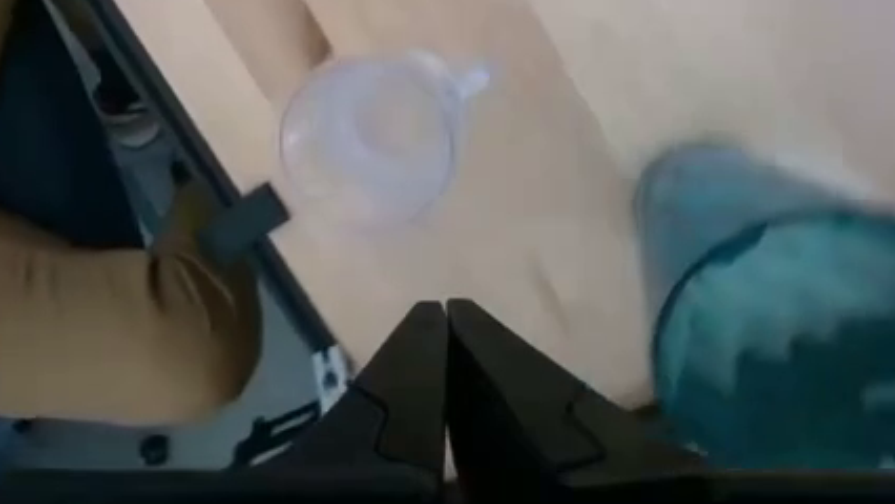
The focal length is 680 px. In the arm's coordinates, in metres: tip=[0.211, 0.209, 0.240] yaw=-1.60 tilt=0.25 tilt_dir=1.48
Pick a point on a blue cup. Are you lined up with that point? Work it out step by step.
Blue cup: at (837, 326)
Where the gripper would land: (521, 86)
Offset right in the picture ≈ 0.098 m
Offset up in the picture ≈ -0.040 m
Picture right, in the arm's axes = (cos(yaw), sin(yaw)) = (cos(-1.60), sin(-1.60)) = (-0.029, -1.000)
Picture up, in the arm's axes = (-sin(yaw), cos(yaw)) = (1.000, -0.029)
Move = offset right * picture right + offset up * picture up = 0.098 * (-0.029, -1.000) + (-0.040) * (1.000, -0.029) = (-0.043, -0.097) m
Target = tip + move = (0.211, 0.209) + (-0.043, -0.097) = (0.168, 0.112) m
Distance to move = sqrt((-0.043)^2 + (-0.097)^2) = 0.106 m
Lined up (within 0.02 m)? 0.106 >= 0.02, so no
